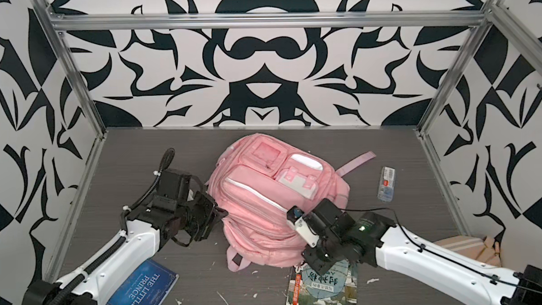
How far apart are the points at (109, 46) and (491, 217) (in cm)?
121.0
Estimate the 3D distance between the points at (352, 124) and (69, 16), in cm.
99.4
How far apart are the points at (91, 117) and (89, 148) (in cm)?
11.8
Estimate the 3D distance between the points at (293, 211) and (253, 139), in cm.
40.0
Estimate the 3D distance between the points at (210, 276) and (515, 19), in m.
1.02
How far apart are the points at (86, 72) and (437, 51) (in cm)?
111.0
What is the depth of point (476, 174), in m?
1.01
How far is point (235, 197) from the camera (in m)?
0.87
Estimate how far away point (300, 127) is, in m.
1.30
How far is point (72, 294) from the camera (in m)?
0.44
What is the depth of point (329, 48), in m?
1.05
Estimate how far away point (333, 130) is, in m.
1.26
